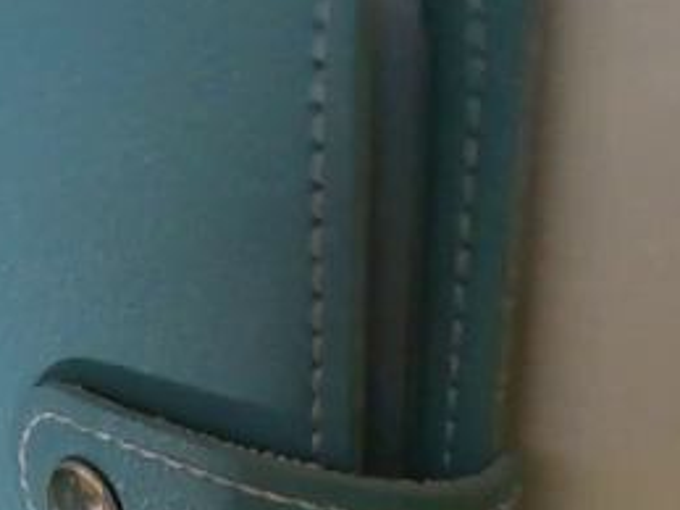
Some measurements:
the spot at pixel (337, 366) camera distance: 82mm
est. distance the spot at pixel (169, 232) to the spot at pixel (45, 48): 19mm
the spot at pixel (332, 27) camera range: 75mm
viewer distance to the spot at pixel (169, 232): 87mm
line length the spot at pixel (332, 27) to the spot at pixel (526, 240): 25mm
